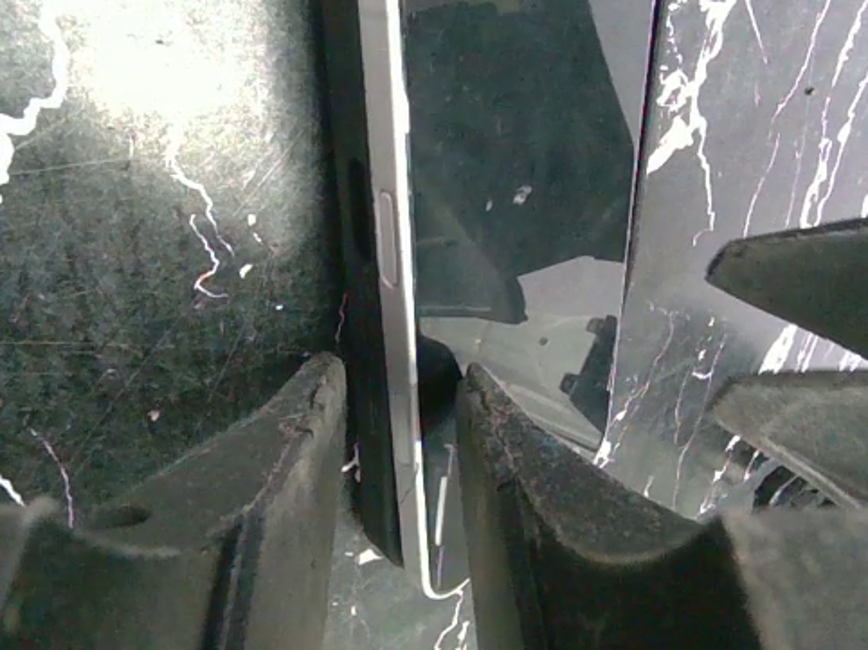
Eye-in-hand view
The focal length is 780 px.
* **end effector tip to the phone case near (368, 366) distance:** 0.6 cm
